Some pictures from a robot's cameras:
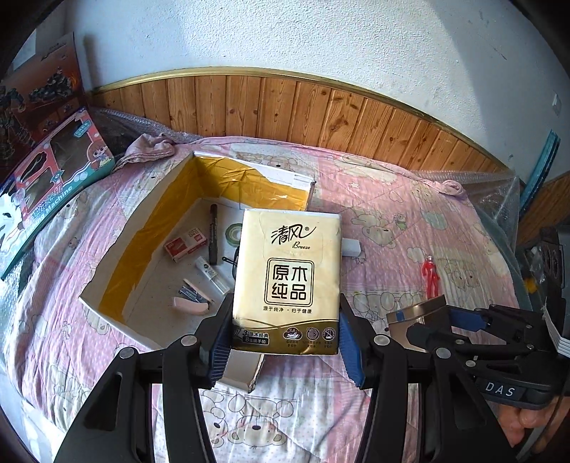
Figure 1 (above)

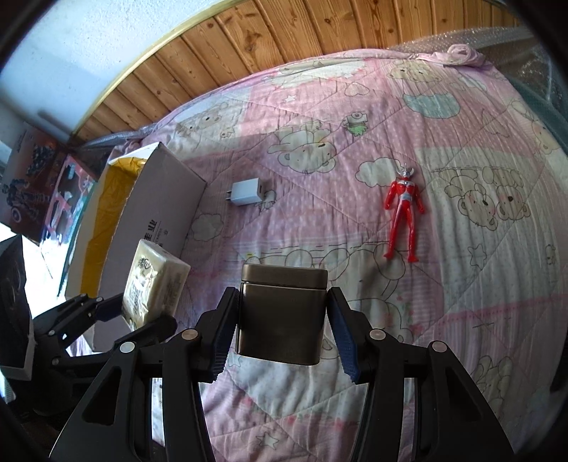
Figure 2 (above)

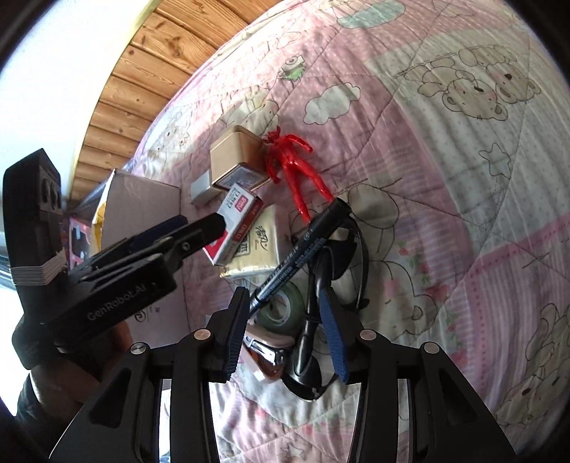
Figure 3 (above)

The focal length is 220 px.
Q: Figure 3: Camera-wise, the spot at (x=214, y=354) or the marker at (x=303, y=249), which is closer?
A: The spot at (x=214, y=354).
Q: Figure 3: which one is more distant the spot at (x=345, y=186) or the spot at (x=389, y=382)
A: The spot at (x=345, y=186).
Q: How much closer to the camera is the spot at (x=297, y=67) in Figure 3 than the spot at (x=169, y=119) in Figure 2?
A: 300 mm.
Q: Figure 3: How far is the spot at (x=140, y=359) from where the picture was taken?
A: Around 58 mm.
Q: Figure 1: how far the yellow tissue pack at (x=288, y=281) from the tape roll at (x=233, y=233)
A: Around 303 mm.
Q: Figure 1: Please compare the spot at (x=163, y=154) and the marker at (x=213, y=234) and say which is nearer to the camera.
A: The marker at (x=213, y=234).
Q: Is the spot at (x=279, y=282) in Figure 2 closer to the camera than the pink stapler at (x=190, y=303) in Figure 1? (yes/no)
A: Yes.
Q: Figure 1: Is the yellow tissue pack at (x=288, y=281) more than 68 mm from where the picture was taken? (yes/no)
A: Yes.
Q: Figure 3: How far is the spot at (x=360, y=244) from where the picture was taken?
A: Around 144 mm.
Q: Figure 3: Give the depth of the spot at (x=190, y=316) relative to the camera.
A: Around 271 mm.
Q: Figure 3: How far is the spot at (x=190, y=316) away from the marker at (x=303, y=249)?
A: Around 216 mm.
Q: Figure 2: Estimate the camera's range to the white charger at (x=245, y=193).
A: Around 291 mm.
